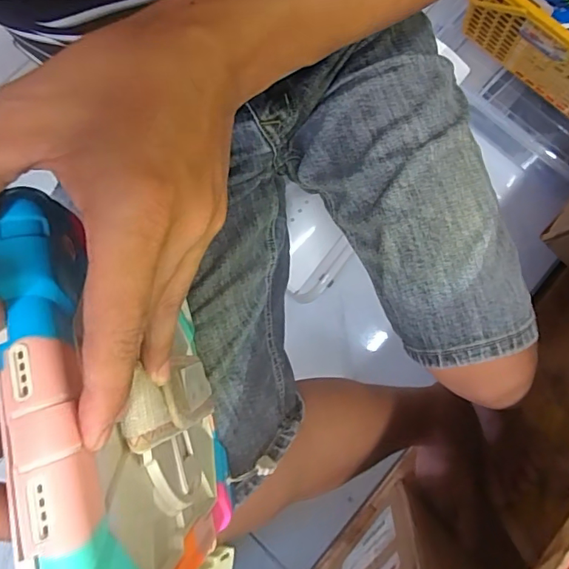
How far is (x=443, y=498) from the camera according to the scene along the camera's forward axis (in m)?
0.734

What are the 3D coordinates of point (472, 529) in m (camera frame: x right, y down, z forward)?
(0.284, 0.350, 0.710)

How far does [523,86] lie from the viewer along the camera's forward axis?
79.3 centimetres

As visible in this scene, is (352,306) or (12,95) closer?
(12,95)

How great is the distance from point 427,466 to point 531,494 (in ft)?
0.504

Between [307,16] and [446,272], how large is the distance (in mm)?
216

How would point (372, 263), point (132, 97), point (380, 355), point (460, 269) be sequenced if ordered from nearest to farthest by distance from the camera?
point (132, 97)
point (460, 269)
point (372, 263)
point (380, 355)

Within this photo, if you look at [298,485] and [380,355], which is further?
[380,355]

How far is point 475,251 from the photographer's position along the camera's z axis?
0.336m

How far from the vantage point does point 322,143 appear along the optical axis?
16.00 inches

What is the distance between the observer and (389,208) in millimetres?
358

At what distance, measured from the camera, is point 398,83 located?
360 millimetres

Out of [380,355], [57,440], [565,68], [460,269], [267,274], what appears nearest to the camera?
[57,440]

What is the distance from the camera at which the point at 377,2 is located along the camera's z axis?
0.215 m

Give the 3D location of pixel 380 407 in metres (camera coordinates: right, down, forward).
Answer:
(0.123, 0.143, 0.584)

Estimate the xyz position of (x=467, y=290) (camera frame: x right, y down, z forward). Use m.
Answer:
(0.139, 0.003, 0.333)

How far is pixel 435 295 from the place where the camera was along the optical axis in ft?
1.123

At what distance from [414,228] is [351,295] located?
609 millimetres

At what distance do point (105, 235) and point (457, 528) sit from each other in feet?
2.436

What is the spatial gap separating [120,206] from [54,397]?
0.074 m

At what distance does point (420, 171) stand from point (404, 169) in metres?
0.013

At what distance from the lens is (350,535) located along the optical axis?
0.782m
